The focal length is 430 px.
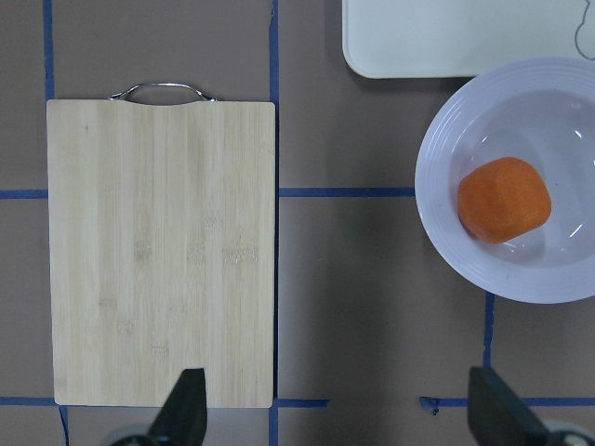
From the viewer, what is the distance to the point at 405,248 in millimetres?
471

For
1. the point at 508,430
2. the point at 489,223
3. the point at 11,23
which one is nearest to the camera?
the point at 508,430

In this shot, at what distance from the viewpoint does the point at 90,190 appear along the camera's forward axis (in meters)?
0.447

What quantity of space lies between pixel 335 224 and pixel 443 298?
0.480 ft

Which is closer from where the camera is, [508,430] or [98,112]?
[508,430]

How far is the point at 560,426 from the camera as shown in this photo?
19.09 inches

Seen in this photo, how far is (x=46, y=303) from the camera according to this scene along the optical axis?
47.2 centimetres

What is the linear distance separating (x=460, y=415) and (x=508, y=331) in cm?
11.0

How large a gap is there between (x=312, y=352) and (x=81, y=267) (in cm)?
26.5

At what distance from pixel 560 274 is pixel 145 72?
485 millimetres

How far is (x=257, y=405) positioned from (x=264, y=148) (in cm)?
27.8

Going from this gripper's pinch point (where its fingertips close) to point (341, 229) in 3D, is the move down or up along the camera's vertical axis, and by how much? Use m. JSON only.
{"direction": "up", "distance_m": 0.051}

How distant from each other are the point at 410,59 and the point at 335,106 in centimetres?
9.2

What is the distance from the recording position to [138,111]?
0.441m

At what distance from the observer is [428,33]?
0.452m

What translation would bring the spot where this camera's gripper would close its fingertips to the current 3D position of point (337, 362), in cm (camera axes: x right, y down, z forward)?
(2.9, 9.9, 32.0)

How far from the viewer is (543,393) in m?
0.485

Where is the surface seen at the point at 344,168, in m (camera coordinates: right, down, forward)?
(0.046, -0.058, 0.464)

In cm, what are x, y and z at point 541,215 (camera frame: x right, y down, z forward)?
(22.4, -0.7, 40.0)

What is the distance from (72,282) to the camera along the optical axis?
45.4cm

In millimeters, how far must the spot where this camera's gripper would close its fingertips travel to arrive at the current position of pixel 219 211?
314

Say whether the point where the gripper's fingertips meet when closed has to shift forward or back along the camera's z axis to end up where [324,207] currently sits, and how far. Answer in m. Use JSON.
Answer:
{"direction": "forward", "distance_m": 0.306}

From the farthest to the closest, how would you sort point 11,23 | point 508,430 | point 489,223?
point 11,23, point 489,223, point 508,430

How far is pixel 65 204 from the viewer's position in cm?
44.8

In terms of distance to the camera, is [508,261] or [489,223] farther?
[508,261]

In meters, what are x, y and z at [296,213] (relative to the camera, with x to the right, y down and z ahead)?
(-0.006, -0.010, 0.467)
